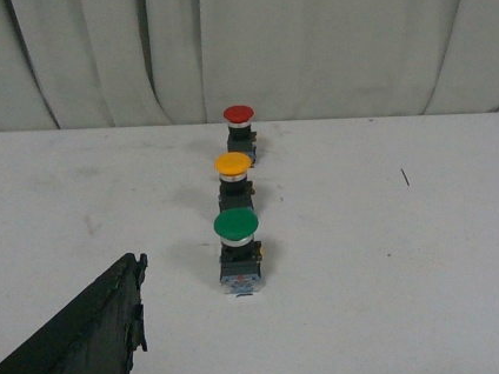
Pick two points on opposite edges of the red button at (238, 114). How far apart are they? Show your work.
True size ≈ 3.7 cm
Opposite edges: (224, 114), (253, 114)
Apparent size = 253 − 224 = 29 px
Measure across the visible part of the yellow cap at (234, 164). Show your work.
True size ≈ 3.6 cm
Opposite edges: (215, 164), (251, 164)
Apparent size = 251 − 215 = 36 px
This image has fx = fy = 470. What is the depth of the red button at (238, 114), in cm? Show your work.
Depth = focal length × true size ÷ apparent size = 470 × 3.7 ÷ 29 = 60.0 cm
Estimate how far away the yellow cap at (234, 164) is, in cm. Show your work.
Depth = focal length × true size ÷ apparent size = 470 × 3.6 ÷ 36 = 47.0 cm
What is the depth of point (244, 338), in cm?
39.1
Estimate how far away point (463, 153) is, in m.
0.627
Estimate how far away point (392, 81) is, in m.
0.679
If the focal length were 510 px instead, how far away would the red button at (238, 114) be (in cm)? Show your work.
Depth = focal length × true size ÷ apparent size = 510 × 3.7 ÷ 29 = 65.1 cm
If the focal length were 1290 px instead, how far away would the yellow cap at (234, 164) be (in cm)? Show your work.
Depth = focal length × true size ÷ apparent size = 1290 × 3.6 ÷ 36 = 129.0 cm
